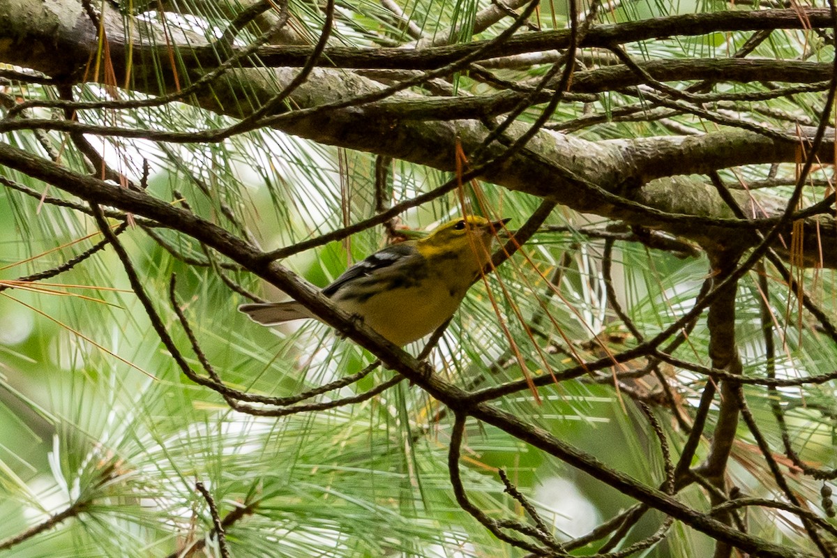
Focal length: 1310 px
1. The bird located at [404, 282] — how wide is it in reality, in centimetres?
Around 4.0 centimetres across.
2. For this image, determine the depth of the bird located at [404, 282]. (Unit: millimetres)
552 millimetres, roughly.
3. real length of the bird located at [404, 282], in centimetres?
Roughly 11.3 centimetres.
